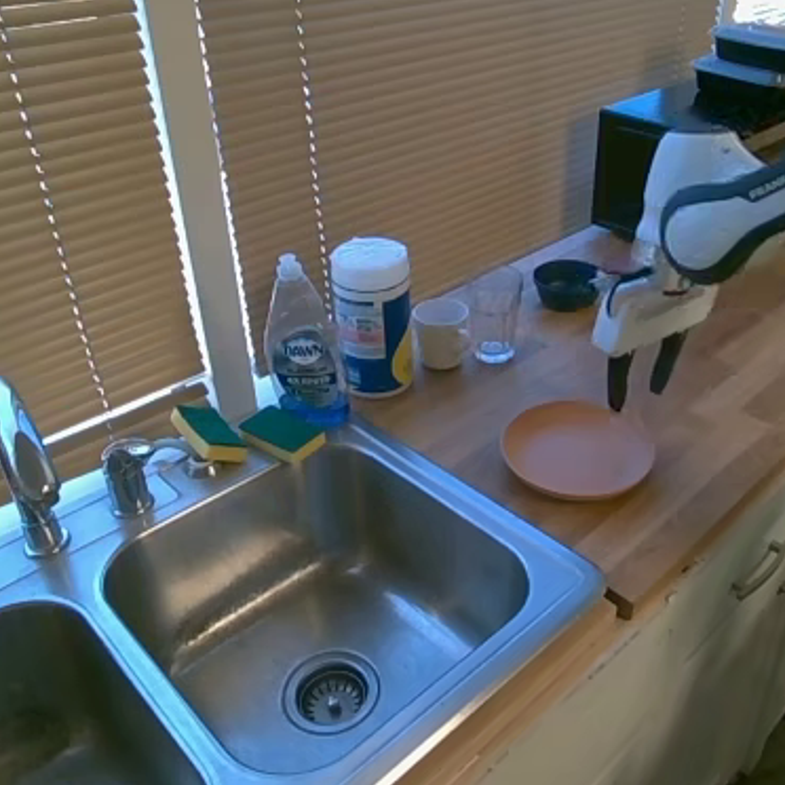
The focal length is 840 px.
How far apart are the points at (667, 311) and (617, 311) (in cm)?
9.4
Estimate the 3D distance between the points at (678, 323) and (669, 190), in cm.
18.9
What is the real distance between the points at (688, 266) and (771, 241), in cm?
9.0
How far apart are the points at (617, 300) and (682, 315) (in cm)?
13.2
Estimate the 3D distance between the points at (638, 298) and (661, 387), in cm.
19.2
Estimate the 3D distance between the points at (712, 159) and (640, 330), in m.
0.209
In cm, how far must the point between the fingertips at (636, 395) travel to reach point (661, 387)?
4.1
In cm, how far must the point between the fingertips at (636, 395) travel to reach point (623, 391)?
5.6
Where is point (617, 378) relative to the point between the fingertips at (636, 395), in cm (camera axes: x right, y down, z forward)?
-3.6, -2.4, -5.5
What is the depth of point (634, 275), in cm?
95.7
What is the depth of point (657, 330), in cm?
101.3
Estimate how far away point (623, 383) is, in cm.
102.8
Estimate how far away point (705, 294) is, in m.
1.056
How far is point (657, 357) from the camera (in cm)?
109.5
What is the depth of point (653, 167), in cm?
94.3
